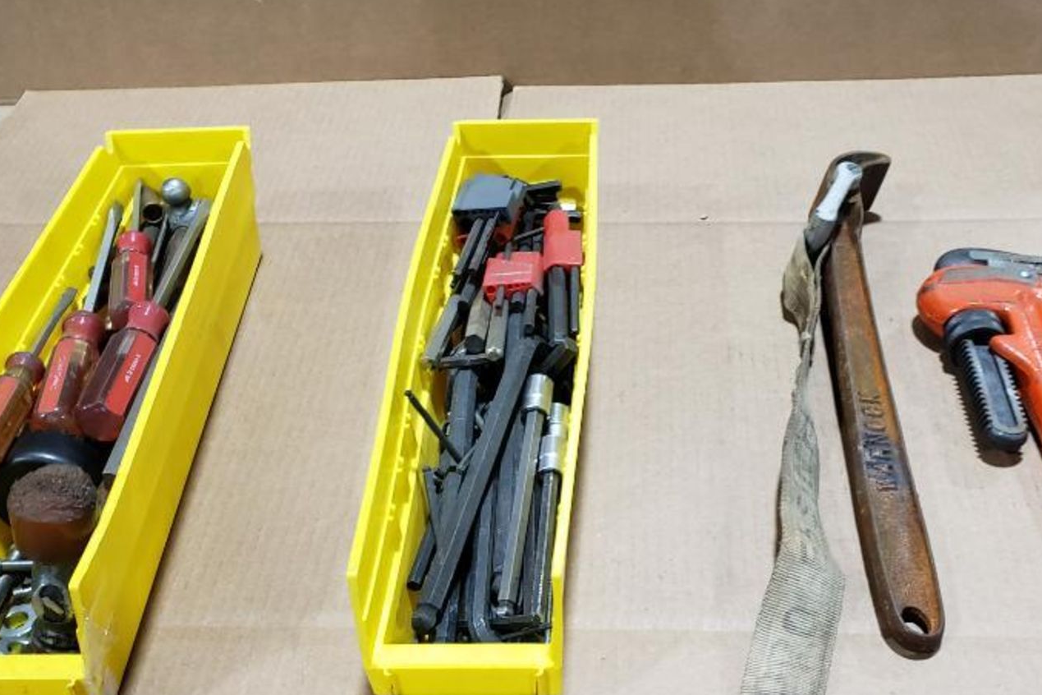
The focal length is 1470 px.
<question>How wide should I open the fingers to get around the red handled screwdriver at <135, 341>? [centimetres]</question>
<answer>3.0cm.</answer>
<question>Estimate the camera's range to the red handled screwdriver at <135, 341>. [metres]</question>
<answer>1.016m.</answer>
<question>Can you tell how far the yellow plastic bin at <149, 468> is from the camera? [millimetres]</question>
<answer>955mm.</answer>
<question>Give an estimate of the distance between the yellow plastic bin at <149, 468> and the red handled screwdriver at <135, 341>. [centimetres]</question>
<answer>11.1cm.</answer>
